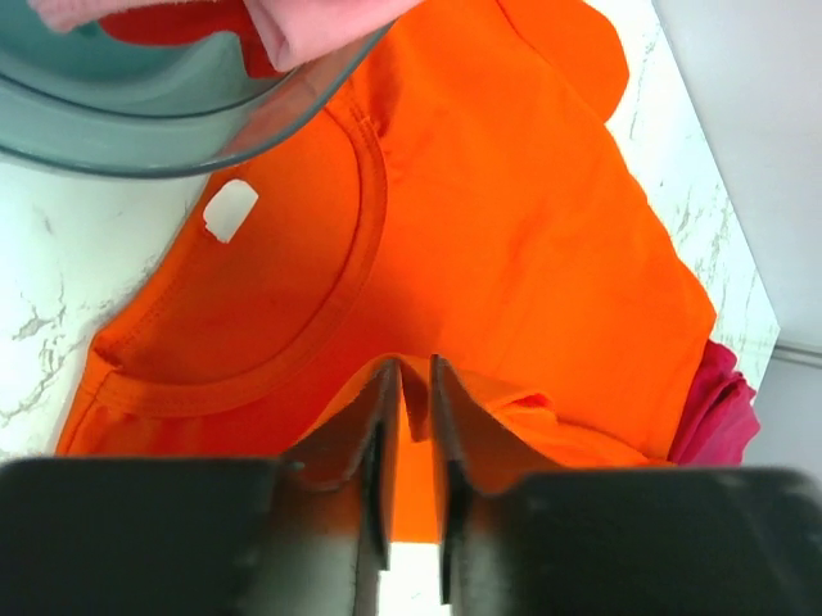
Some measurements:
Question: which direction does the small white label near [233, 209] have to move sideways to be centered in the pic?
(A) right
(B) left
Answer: (A) right

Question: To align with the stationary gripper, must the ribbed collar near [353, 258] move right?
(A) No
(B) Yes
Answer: (B) Yes

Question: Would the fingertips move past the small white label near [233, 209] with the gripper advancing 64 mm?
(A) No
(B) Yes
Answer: (A) No

